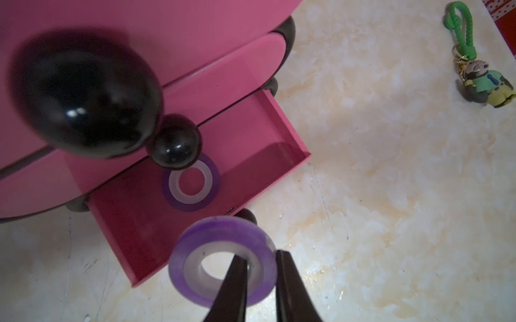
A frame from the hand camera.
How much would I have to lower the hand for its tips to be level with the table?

The drop is 9.8 cm.

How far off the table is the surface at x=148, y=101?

Its height is 14.8 cm.

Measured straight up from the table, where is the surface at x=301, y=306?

Its height is 13.8 cm.

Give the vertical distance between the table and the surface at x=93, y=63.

Its height is 15.6 cm.

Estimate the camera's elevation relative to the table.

The camera is at 19.8 cm.

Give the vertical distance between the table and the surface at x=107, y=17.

Its height is 15.5 cm.

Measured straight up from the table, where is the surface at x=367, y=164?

Its height is 0.0 cm.

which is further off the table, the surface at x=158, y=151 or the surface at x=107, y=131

It's the surface at x=107, y=131.

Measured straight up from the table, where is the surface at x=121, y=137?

It's 14.7 cm up.

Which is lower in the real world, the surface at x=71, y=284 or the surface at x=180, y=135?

The surface at x=71, y=284 is lower.

